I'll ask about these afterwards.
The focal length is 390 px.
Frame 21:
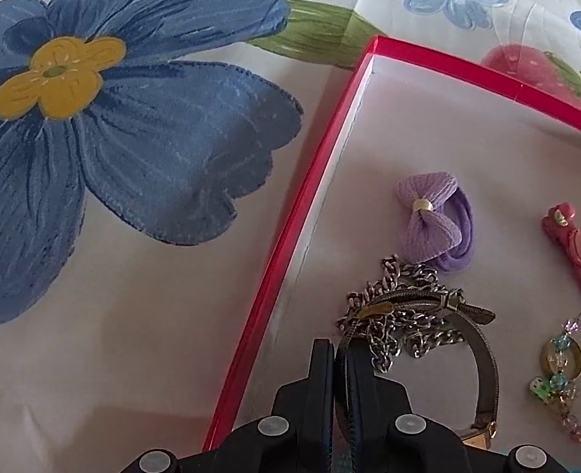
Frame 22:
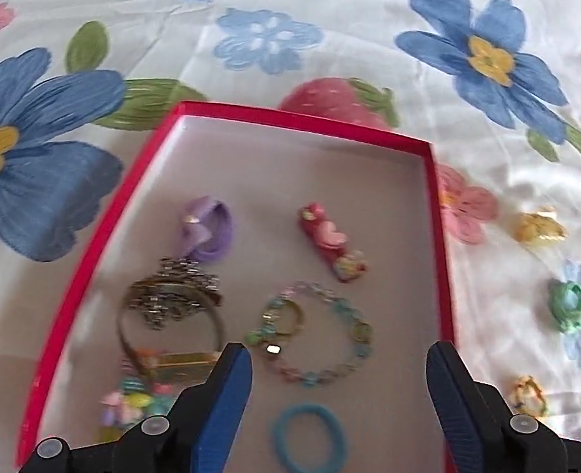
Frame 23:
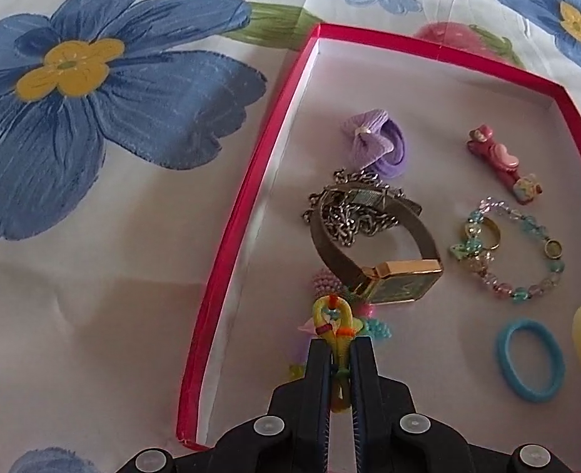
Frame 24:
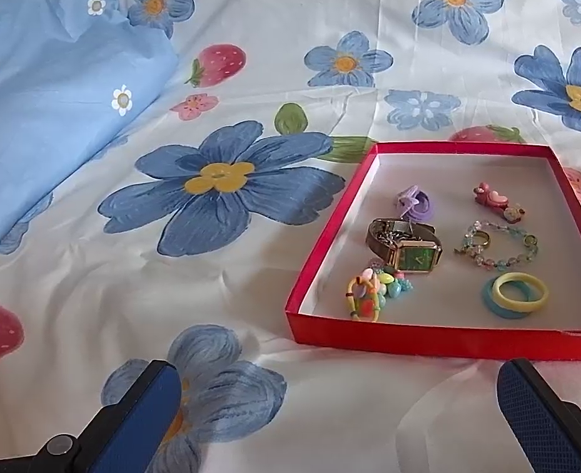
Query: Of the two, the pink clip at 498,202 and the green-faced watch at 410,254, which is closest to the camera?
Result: the green-faced watch
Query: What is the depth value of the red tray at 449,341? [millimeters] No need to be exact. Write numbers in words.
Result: one hundred ninety-seven millimetres
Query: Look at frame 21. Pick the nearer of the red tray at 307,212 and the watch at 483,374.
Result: the watch
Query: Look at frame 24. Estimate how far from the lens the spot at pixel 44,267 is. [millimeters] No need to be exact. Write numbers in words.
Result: three hundred forty-nine millimetres
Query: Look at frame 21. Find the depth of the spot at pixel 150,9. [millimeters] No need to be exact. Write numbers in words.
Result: two hundred ten millimetres
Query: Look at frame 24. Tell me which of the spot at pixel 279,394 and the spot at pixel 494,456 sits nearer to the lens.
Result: the spot at pixel 494,456
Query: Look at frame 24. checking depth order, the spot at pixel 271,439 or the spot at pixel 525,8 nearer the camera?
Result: the spot at pixel 271,439
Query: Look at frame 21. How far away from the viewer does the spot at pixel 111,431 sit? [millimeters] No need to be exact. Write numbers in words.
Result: one hundred eleven millimetres
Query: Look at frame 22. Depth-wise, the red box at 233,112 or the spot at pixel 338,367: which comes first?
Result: the spot at pixel 338,367
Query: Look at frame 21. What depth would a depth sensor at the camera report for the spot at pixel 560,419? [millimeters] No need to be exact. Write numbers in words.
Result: one hundred nineteen millimetres
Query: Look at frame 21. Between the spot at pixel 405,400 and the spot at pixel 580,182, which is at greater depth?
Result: the spot at pixel 580,182
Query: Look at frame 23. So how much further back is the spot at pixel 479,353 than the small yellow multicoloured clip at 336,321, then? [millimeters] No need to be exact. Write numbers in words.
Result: twenty-six millimetres
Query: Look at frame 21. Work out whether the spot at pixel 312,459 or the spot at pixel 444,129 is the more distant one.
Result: the spot at pixel 444,129
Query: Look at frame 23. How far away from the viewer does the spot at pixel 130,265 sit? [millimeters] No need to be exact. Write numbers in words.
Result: one hundred sixty-one millimetres
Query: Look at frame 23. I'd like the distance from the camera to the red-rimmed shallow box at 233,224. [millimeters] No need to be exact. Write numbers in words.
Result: one hundred fifty-six millimetres
